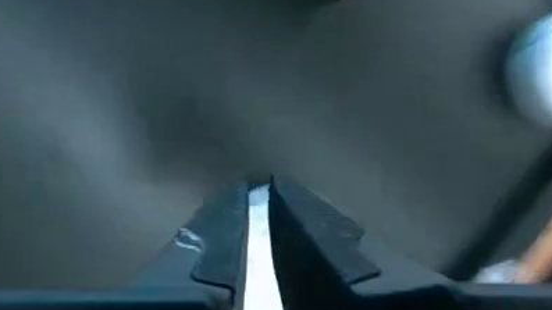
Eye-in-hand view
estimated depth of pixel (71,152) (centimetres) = 29.2
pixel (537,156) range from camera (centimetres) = 34.9
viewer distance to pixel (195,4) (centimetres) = 29.6
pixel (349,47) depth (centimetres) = 31.7
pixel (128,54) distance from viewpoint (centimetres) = 29.2
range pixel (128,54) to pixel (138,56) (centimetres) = 0.7
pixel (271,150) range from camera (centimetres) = 31.6
